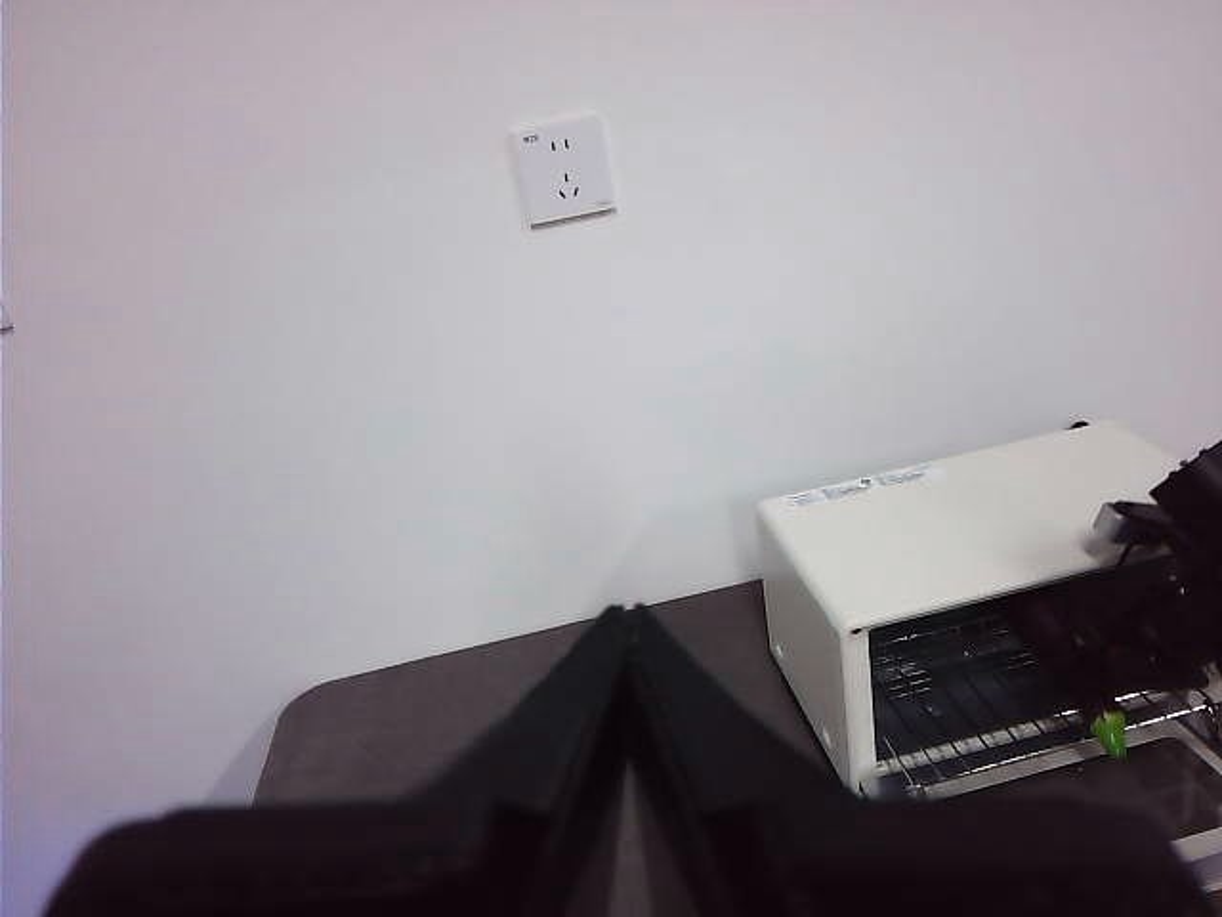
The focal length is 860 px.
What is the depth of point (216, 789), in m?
1.039
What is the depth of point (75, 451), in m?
0.856
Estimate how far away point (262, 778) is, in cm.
89.0
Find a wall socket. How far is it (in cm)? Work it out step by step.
Pixel: (564, 170)
Edge pixels: (515, 180), (610, 161)
Size in pixels = √((610 - 515)² + (180 - 161)²) = 97 px
True size ≈ 9.3 cm
Depth = focal length × true size / size in pixels = 860 × 9.3 / 97 = 82.5 cm
